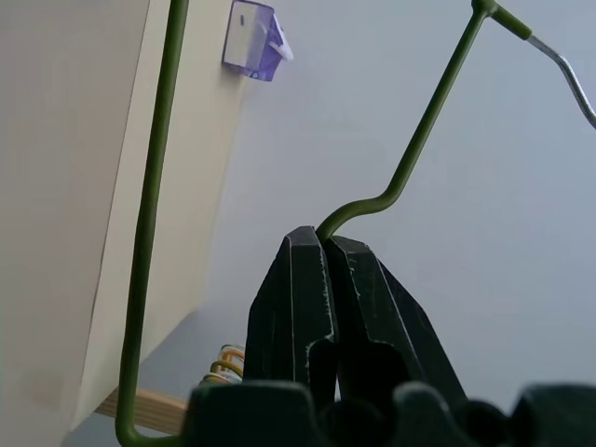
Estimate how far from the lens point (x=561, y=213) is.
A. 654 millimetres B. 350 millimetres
A
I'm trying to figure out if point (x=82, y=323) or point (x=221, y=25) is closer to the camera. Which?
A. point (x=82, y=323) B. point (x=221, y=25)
A
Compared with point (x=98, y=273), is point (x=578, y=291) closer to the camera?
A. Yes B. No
B
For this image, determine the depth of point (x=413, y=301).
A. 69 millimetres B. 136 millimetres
A
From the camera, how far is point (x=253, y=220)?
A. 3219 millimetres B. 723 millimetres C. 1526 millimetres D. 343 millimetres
B
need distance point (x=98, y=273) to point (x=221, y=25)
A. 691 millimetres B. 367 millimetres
B
